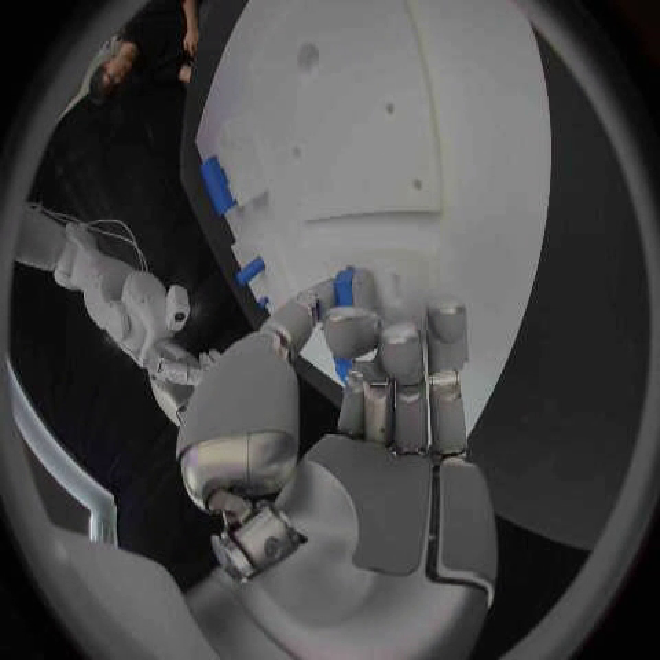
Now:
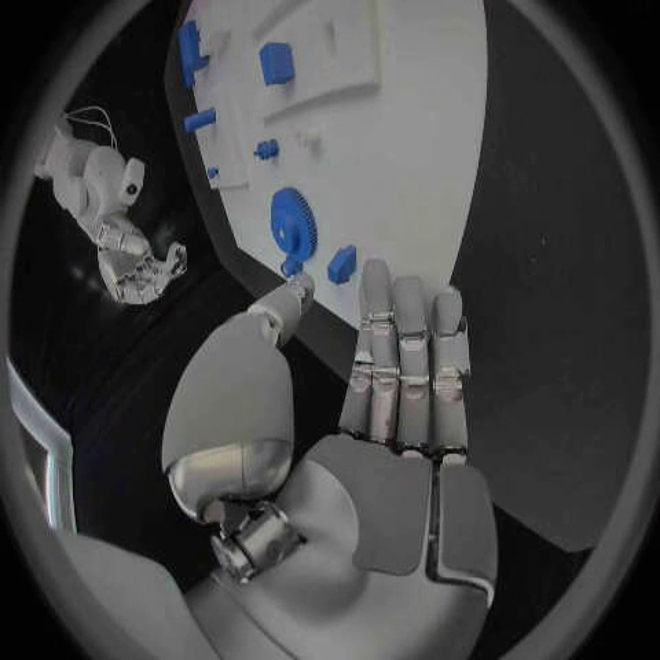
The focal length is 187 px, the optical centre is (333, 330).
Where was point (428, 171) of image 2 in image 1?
[465, 378]
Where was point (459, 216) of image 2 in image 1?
[483, 399]
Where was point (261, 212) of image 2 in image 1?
[319, 342]
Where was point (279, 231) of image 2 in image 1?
[346, 377]
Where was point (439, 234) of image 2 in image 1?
[469, 404]
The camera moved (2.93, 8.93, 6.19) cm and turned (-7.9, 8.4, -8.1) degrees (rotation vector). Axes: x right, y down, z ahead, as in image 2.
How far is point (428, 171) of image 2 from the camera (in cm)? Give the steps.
Match in image 1: (465, 378)
Lens distortion: too large to triangulate
Depth: about 7.4 cm
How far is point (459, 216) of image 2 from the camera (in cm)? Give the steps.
Match in image 1: (483, 399)
Lens distortion: too large to triangulate
Depth: about 7.6 cm
